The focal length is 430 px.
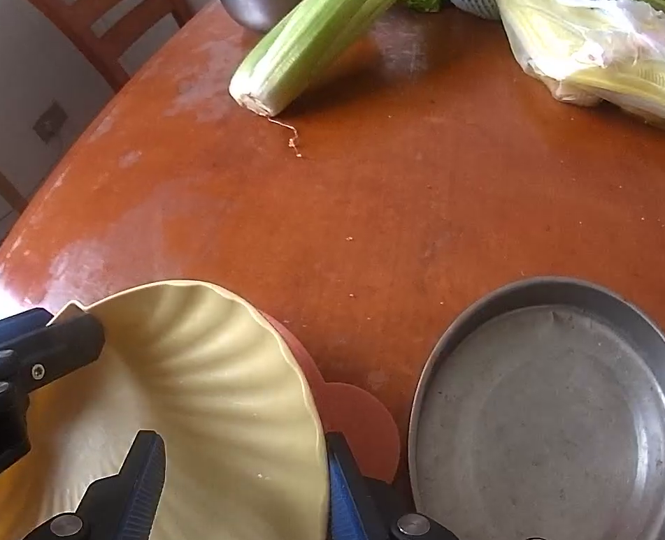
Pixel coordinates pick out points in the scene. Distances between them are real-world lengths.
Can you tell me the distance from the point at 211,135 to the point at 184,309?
7.39 inches

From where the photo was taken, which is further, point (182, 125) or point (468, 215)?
point (182, 125)

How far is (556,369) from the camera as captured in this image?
0.544ft

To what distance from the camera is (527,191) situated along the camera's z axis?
0.227 m

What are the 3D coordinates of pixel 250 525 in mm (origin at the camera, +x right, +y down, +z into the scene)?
(-22, 75, 110)

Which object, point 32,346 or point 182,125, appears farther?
point 182,125

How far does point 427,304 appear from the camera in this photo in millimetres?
192

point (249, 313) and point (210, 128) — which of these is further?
point (210, 128)

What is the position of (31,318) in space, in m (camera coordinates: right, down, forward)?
(-0.120, 0.016, 0.143)

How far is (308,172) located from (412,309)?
10.7cm

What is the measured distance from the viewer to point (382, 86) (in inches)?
11.67

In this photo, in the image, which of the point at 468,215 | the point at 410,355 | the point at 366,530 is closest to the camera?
the point at 366,530

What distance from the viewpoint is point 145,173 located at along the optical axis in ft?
0.899

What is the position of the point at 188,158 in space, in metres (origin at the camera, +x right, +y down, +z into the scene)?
(-0.094, -0.078, 0.275)

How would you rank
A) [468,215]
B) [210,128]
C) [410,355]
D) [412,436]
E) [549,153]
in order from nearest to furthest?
[412,436] < [410,355] < [468,215] < [549,153] < [210,128]

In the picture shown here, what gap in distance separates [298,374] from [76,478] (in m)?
0.096

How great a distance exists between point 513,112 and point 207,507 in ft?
0.958

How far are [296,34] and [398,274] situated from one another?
17.0 cm

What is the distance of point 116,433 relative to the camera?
134 millimetres

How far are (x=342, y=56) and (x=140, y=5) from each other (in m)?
0.849

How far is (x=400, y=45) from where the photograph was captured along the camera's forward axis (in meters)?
0.334

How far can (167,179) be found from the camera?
0.874 feet

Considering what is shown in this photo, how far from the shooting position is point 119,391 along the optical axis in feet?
0.461
